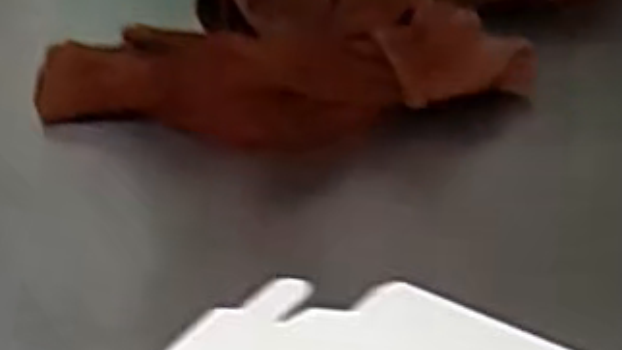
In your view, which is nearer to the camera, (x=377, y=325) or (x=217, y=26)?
(x=377, y=325)

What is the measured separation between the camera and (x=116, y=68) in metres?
0.61

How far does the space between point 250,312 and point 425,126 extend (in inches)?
6.60

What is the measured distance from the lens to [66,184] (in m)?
0.63

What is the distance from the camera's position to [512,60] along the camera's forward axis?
1.951 feet

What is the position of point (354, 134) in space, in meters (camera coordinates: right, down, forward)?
(0.021, -0.020, 0.586)

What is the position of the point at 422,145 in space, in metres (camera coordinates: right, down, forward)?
(0.057, -0.015, 0.609)

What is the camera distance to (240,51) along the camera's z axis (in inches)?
22.80

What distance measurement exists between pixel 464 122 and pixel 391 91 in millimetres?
48

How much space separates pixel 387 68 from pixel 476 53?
48 millimetres

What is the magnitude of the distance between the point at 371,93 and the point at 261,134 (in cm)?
5.7

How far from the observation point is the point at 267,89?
567mm

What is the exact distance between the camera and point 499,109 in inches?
24.01

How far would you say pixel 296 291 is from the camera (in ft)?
1.61

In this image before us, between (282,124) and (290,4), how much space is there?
106 mm

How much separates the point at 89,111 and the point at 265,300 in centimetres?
18.5

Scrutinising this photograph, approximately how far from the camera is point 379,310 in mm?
479

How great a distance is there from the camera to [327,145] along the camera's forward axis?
59.1 centimetres

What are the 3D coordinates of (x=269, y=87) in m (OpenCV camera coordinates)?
(-0.020, -0.041, 0.565)
